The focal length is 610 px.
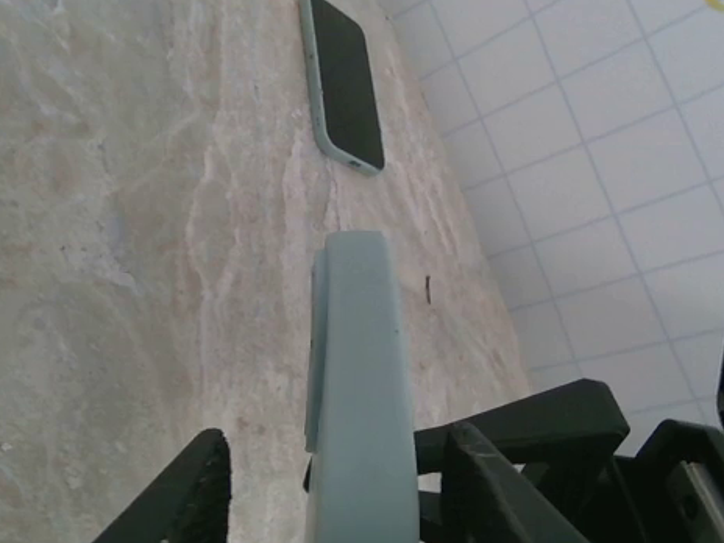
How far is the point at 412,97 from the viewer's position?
601 mm

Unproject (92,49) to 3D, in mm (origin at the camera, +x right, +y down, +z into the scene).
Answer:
(-138, -114, 301)

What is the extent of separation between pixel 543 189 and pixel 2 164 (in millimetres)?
531

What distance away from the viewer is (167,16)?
1.159 feet

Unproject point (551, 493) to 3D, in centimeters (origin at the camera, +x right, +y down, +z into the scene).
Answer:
(4.9, 5.8, 16.4)

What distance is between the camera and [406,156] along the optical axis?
1.796 ft

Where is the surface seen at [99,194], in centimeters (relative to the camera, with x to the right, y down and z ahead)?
(-12.4, -3.6, 27.9)

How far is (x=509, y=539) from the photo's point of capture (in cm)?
6.4

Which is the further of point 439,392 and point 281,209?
point 439,392

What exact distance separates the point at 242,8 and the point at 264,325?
22.9cm

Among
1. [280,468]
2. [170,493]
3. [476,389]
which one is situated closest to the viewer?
[170,493]

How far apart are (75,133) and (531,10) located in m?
0.502

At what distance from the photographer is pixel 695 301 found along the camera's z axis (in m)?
0.600

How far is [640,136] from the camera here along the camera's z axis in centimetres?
59.5

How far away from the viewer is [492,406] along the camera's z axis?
1.740ft

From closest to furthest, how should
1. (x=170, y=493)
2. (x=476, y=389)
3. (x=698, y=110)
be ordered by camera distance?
1. (x=170, y=493)
2. (x=476, y=389)
3. (x=698, y=110)

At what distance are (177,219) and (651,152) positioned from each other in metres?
0.474

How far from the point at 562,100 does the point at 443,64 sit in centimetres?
13.6

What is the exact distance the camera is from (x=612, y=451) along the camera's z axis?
0.156 metres

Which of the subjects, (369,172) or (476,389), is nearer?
(369,172)

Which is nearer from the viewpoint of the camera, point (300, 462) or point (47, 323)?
point (47, 323)

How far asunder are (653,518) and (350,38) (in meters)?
0.438

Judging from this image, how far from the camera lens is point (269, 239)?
365mm
